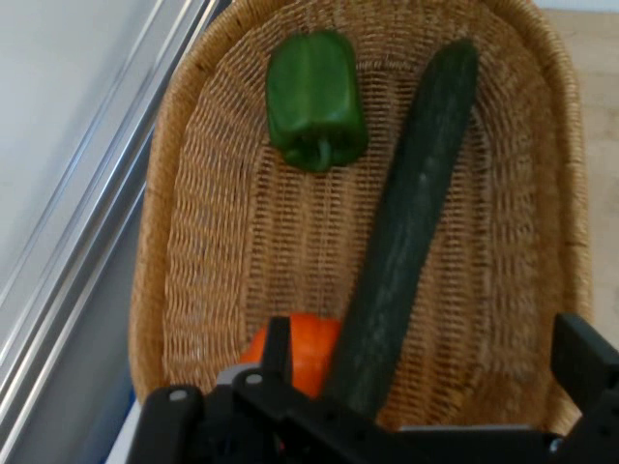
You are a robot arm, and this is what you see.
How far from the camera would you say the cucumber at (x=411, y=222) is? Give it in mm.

Somewhere near 346 mm.

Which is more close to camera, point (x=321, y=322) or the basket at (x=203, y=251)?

It looks like point (x=321, y=322) is nearer.

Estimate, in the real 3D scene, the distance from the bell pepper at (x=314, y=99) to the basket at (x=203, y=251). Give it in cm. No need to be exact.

Just about 13 cm.

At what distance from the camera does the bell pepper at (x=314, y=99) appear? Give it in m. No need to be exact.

0.37 m or so.

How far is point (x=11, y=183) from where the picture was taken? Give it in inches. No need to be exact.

Looks like 18 in.

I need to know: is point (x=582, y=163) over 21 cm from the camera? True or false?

true

